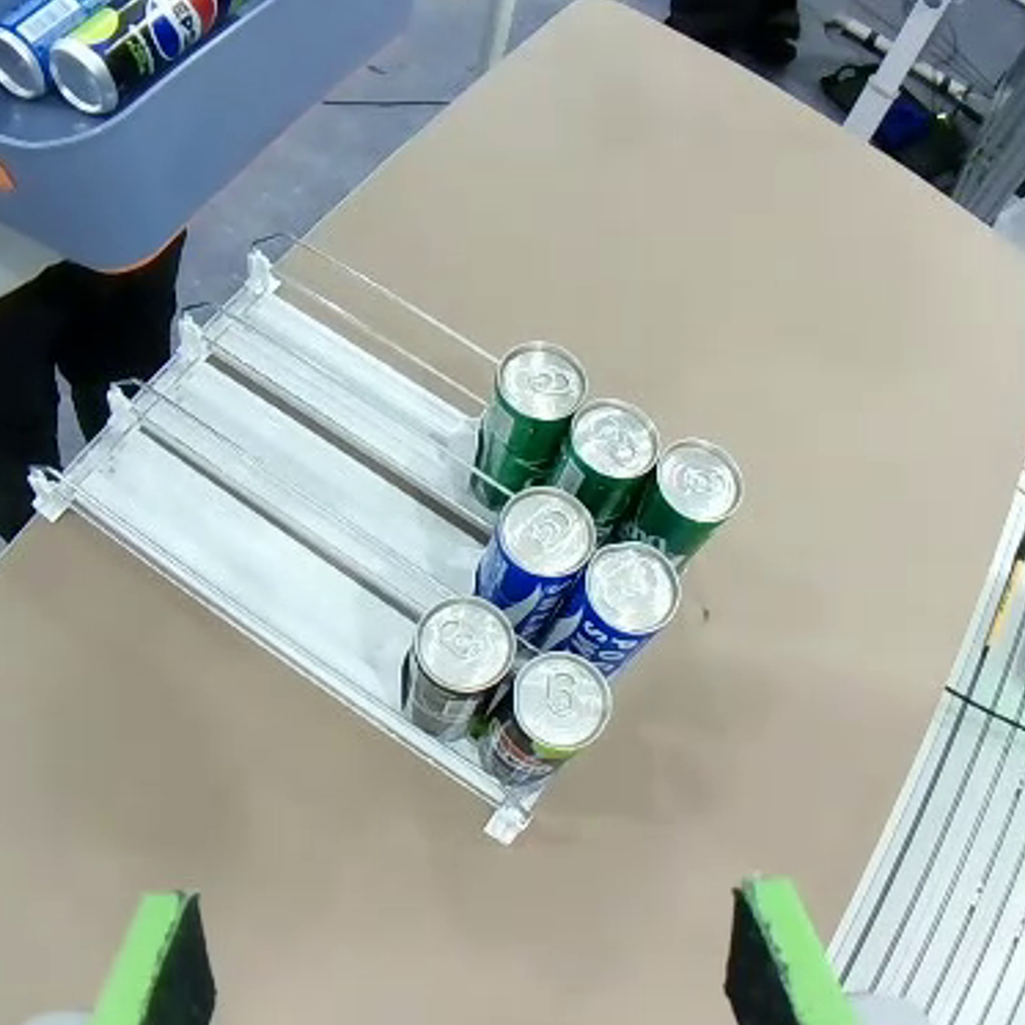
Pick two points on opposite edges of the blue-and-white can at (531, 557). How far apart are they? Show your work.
Physical size ≈ 4.7 cm
Endpoints: (494, 535), (572, 582)
Size in the image = √((572 − 494)² + (582 − 535)²) = 91 px
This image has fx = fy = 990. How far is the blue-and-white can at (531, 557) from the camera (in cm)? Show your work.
Distance from the camera = focal length × physical size ÷ size in the image = 990 × 4.7 ÷ 91 = 51.1 cm
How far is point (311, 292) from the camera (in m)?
0.712
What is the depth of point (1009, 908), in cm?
76.2
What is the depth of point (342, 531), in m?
0.641
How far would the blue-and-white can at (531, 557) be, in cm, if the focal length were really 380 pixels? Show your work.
Distance from the camera = focal length × physical size ÷ size in the image = 380 × 4.7 ÷ 91 = 19.6 cm
